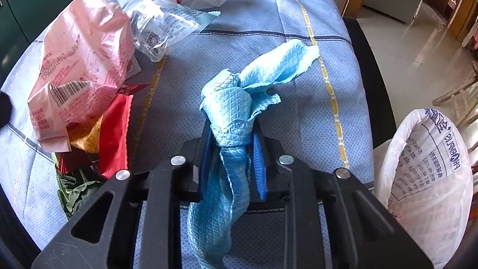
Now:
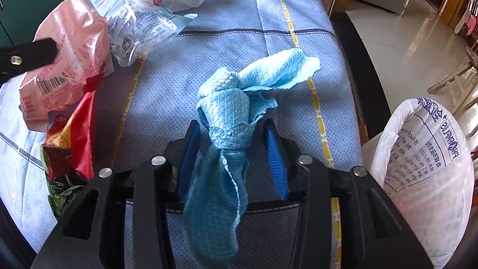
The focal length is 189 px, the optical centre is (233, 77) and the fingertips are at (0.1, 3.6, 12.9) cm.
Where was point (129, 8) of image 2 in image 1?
[153, 3]
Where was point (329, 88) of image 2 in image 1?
[346, 95]
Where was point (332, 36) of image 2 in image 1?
[349, 44]
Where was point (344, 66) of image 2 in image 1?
[360, 74]
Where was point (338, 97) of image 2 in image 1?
[355, 104]
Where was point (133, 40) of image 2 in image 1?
[162, 35]
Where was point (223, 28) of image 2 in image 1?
[246, 29]
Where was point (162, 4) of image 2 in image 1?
[184, 1]
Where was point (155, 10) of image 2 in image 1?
[178, 7]
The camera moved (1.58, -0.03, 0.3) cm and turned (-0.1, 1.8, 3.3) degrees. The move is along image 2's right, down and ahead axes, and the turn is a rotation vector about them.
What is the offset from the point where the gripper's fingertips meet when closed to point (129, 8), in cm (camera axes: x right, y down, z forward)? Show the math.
Same point in image 1: (153, 3)
Lens distortion: too large to triangulate
Depth: about 16.3 cm
Right of the camera: about -10.7 cm
Down from the camera: about -7.1 cm
Offset = (right, down, depth) - fingertips = (-10.7, -7.1, 16.3) - (0.1, 3.6, 12.9) = (-10.8, -10.7, 3.4) cm
Would closing now pinch that exact spot? no
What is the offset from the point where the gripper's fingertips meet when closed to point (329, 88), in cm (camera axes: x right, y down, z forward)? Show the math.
Same point in image 1: (346, 95)
Lens distortion: too large to triangulate
Depth: about 15.1 cm
Right of the camera: about 8.5 cm
Down from the camera: about 1.0 cm
Offset = (right, down, depth) - fingertips = (8.5, 1.0, 15.1) - (0.1, 3.6, 12.9) = (8.4, -2.6, 2.2) cm
Would closing now pinch that exact spot? no
